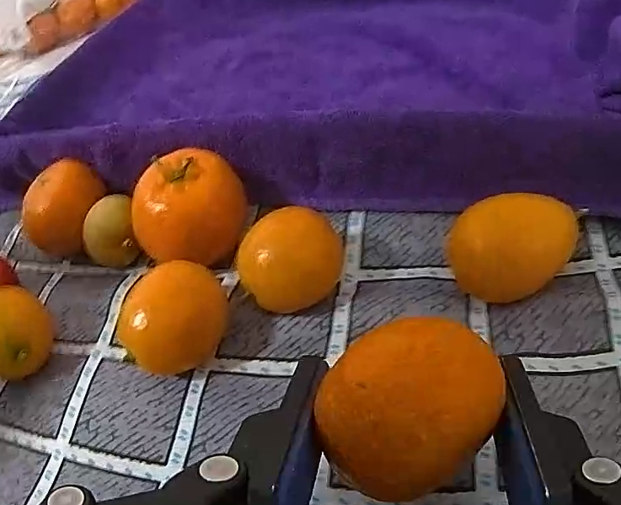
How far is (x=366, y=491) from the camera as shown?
9.2 centimetres

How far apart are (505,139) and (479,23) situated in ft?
0.520

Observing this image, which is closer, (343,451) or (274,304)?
(343,451)

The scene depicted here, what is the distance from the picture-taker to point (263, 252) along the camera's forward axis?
154 mm

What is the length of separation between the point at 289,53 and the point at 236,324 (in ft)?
0.610

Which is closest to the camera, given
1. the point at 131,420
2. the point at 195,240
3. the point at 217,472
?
the point at 217,472

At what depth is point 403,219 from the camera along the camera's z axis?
18.1 centimetres

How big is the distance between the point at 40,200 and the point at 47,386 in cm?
7.7

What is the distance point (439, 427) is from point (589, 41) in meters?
0.223

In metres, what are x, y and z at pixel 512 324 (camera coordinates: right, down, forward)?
(0.058, 0.021, 0.142)

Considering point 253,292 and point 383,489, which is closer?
point 383,489

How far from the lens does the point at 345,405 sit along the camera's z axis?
0.091m

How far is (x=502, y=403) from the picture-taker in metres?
0.091

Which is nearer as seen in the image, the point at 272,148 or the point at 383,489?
the point at 383,489

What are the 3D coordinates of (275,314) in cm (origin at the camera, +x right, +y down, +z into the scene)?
(-1.1, 2.0, 16.6)

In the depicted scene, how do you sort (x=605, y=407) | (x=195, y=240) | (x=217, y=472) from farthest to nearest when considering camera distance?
(x=195, y=240), (x=605, y=407), (x=217, y=472)

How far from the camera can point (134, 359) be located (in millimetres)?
163

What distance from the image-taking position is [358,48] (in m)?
0.278

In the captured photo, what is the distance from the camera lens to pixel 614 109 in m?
0.193

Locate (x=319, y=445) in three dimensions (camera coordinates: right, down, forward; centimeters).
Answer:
(0.1, 3.8, 9.8)

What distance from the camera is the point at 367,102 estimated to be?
0.234m

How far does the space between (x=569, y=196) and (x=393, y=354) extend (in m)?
0.100

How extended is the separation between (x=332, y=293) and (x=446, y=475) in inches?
3.40
